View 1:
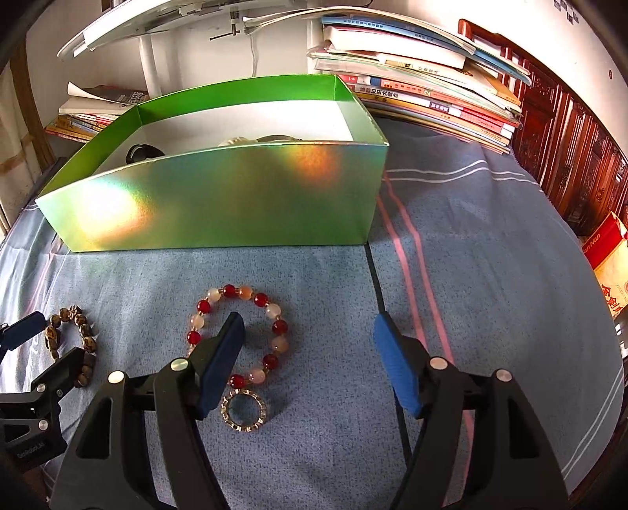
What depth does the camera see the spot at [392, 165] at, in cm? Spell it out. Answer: Twenty-two centimetres.
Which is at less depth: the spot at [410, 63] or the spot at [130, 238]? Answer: The spot at [130, 238].
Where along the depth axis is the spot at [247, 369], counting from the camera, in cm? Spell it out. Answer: Eleven centimetres.
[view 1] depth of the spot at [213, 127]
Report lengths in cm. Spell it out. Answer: Twenty-six centimetres.
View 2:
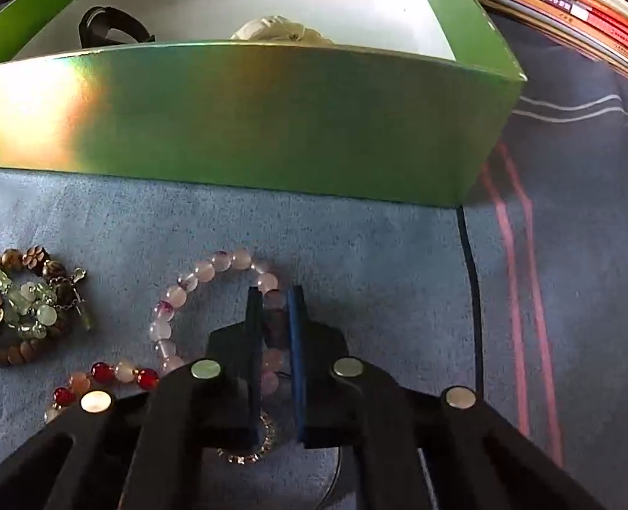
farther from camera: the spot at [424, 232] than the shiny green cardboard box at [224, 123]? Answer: Yep.
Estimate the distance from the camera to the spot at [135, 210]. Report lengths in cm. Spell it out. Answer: Fifteen centimetres.
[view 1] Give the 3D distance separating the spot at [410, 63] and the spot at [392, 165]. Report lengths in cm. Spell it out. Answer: Fourteen centimetres.
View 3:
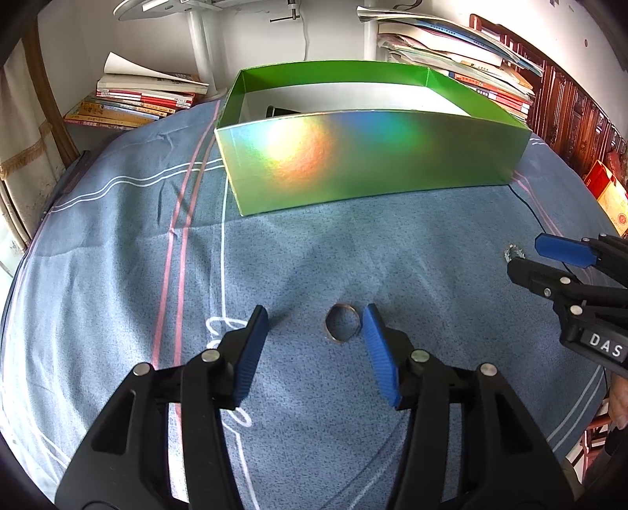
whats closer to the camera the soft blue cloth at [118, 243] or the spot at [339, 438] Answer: The spot at [339, 438].
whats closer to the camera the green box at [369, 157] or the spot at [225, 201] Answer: The green box at [369, 157].
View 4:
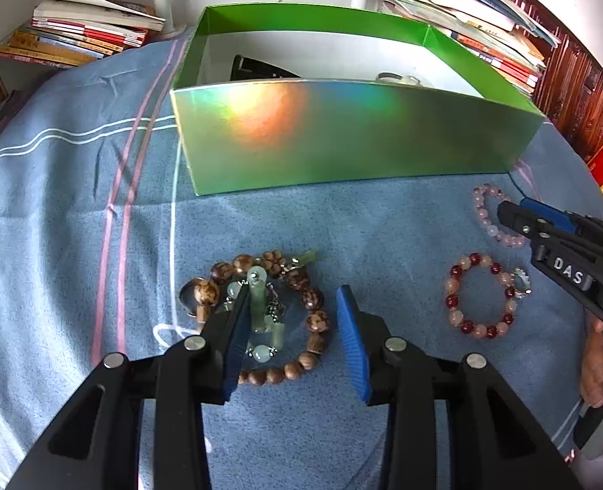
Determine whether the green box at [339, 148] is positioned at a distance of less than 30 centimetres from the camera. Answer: Yep.
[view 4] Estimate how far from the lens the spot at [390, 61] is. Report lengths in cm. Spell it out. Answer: Twenty-eight centimetres.
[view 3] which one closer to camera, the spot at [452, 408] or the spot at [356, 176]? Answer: The spot at [452, 408].
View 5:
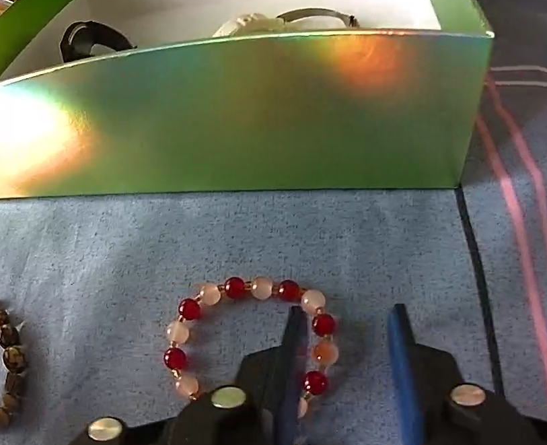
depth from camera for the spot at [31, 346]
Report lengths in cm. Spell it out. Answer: Fifteen centimetres.
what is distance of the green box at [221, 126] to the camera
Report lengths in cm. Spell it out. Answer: Fifteen centimetres.
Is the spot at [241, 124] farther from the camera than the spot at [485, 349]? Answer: Yep.
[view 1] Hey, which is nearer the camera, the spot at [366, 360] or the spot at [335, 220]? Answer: The spot at [366, 360].
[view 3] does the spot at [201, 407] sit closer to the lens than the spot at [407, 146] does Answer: Yep.
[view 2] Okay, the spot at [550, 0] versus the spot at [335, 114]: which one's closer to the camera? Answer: The spot at [335, 114].
